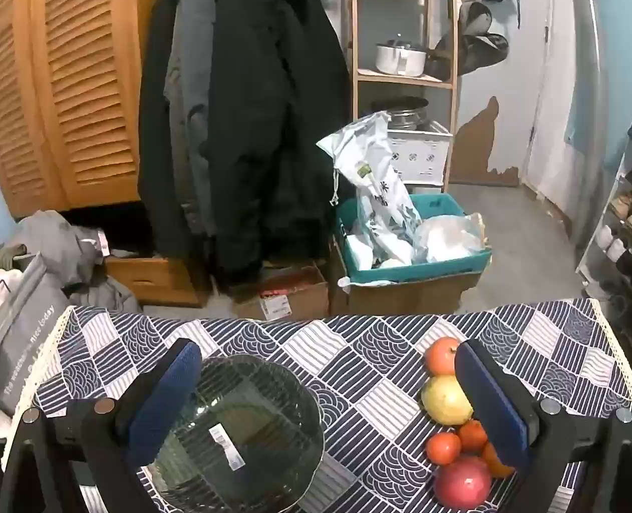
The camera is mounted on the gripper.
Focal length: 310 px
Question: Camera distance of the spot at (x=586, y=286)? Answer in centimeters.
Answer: 94.5 cm

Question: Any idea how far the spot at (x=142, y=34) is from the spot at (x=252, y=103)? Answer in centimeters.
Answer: 34.0 cm

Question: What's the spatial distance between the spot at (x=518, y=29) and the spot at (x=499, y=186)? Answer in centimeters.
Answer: 103.9 cm

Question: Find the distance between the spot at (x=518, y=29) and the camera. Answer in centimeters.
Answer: 107.2 cm

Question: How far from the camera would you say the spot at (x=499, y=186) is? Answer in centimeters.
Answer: 171.0 cm

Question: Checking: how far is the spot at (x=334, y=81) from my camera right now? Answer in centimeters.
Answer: 67.9 cm

